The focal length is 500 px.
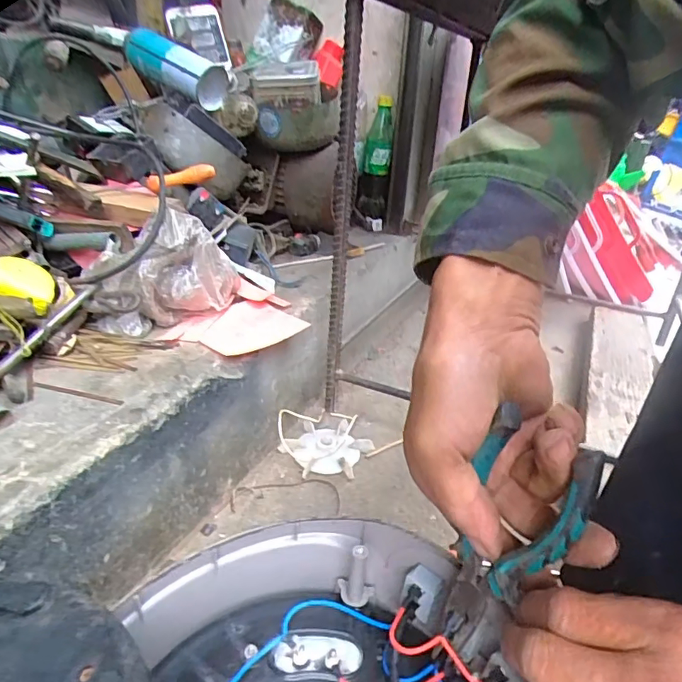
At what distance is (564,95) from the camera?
273mm

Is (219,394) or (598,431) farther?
(598,431)

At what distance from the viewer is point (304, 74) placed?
0.905m

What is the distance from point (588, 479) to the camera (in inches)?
8.83

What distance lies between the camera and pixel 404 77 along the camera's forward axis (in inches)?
38.01

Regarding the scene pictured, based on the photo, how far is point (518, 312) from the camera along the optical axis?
0.262 metres

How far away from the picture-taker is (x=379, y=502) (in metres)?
0.636

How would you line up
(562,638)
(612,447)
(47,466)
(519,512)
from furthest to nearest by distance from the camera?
(612,447) → (47,466) → (519,512) → (562,638)

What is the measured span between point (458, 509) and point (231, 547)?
159mm

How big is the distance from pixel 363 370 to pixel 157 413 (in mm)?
491

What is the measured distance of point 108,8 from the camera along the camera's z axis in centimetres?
115.8

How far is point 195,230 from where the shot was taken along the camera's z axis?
610 mm

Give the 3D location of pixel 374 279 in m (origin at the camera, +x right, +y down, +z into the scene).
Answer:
(0.065, -0.117, 0.961)

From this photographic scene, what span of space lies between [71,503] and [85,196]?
0.398m

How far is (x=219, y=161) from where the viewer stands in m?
0.816

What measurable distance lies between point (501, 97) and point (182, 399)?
1.309 ft

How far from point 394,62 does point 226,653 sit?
1068 mm

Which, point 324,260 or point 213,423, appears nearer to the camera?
point 213,423

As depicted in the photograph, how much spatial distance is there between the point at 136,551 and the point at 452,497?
386mm

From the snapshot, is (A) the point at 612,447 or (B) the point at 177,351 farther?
(A) the point at 612,447

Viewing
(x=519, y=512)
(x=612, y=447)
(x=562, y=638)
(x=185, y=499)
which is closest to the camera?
(x=562, y=638)

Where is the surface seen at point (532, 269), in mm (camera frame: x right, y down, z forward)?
(102, -38, 267)

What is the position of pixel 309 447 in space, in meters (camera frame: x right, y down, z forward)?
(-0.044, 0.152, 0.716)
